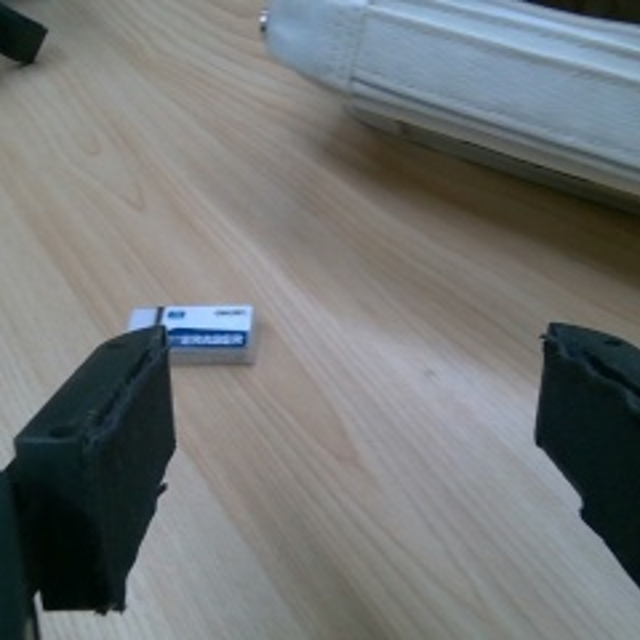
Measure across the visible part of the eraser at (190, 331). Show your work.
True span ≈ 1.9 cm
Edges: (190, 305), (190, 361)
Span in pixels = 361 − 305 = 56 px
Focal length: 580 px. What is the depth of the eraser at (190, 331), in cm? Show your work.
Distance = focal length × true span / span in pixels = 580 × 1.9 / 56 = 19.7 cm
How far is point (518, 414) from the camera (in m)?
0.177
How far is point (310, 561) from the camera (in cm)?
15.6
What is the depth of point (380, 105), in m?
0.183
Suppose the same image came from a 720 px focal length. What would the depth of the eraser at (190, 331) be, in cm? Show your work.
Distance = focal length × true span / span in pixels = 720 × 1.9 / 56 = 24.4 cm
